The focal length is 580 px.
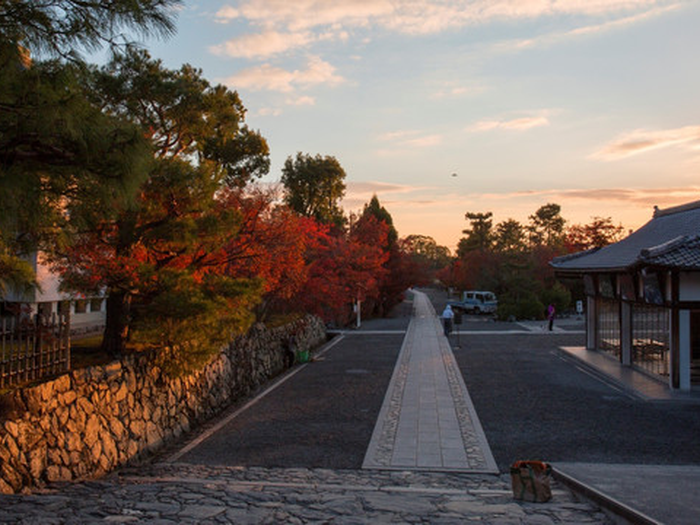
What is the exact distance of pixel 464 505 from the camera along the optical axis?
676 centimetres

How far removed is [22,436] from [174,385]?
5.25 m

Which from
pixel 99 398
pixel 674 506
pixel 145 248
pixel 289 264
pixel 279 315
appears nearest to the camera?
pixel 674 506

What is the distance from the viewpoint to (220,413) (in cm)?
1494

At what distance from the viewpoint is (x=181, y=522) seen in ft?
18.7

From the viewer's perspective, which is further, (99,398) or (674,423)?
(674,423)

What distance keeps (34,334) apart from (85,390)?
1.41m

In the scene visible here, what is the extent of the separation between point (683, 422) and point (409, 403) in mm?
5920

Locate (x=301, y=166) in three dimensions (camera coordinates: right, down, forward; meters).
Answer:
(-3.69, -7.15, 43.20)

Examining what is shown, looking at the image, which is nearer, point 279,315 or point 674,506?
point 674,506

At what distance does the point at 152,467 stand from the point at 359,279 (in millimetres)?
25097

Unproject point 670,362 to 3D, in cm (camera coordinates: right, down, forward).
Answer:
(860, 269, 1613)

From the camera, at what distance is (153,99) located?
11482 millimetres

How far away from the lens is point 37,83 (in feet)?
14.8

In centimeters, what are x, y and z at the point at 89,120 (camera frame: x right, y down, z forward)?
(-219, -120, 475)

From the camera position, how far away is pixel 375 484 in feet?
27.5

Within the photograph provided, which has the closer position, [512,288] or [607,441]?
[607,441]

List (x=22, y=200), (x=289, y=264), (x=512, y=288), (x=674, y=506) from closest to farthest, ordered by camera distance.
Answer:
1. (x=22, y=200)
2. (x=674, y=506)
3. (x=289, y=264)
4. (x=512, y=288)

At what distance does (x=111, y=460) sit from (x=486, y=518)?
262 inches

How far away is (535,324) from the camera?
1532 inches

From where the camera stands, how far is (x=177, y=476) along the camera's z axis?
8780mm

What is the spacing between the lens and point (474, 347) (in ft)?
86.5

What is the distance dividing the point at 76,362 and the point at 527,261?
43.8 meters
